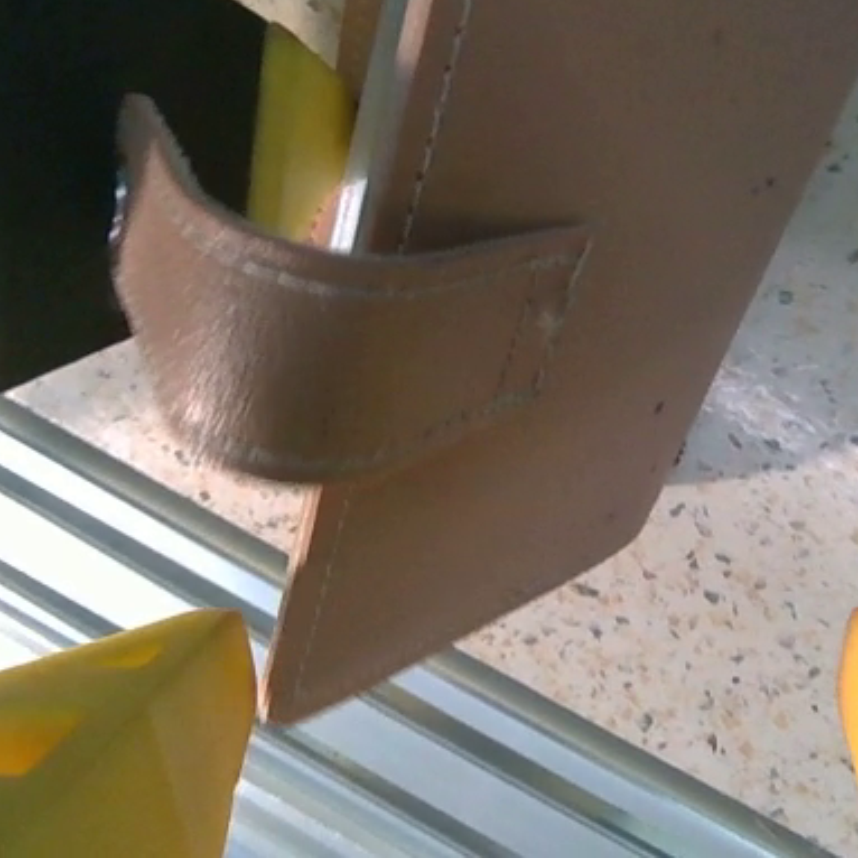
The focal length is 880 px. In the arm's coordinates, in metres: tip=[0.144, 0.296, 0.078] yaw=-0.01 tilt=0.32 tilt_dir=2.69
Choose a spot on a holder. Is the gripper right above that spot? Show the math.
Holder: pixel (619, 164)
Spot straight below the gripper: (652, 405)
Error right in the picture ≈ 0.003 m
Error up in the picture ≈ 0.049 m
Picture right, in the arm's axes = (cos(yaw), sin(yaw)) = (cos(-0.01), sin(-0.01)) = (1.000, -0.010)
Picture up, in the arm's axes = (-sin(yaw), cos(yaw)) = (0.010, 1.000)
Move = error right × picture right + error up × picture up = 0.003 × (1.000, -0.010) + 0.049 × (0.010, 1.000) = (0.003, 0.049) m
New position = tip + move = (0.144, 0.296) + (0.003, 0.049) = (0.147, 0.345) m
Distance to move = √(0.003² + 0.049²) = 0.049 m
Lined up (within 0.02 m)? 0.049 ≥ 0.02, so no
